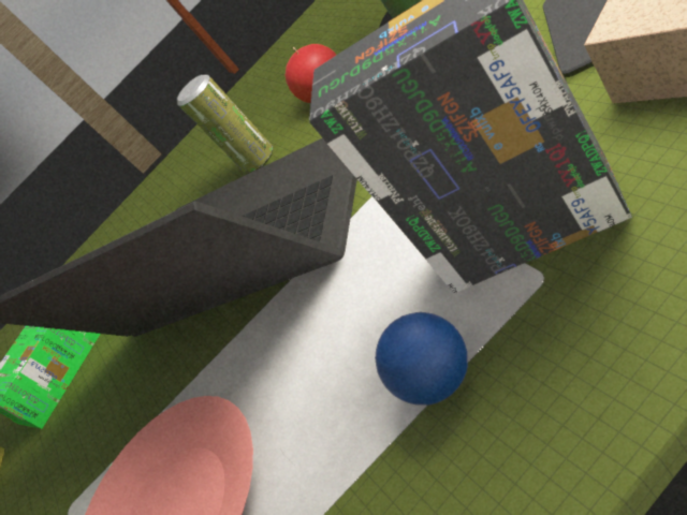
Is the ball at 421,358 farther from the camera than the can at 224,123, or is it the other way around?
can

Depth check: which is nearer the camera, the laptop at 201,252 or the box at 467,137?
box

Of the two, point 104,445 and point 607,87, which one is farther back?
point 104,445

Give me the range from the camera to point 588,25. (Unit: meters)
0.684

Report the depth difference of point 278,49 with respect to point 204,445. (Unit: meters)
0.536

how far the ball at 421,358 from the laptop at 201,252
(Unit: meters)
0.240

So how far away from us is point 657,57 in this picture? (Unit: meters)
0.542

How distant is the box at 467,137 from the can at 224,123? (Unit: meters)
0.486

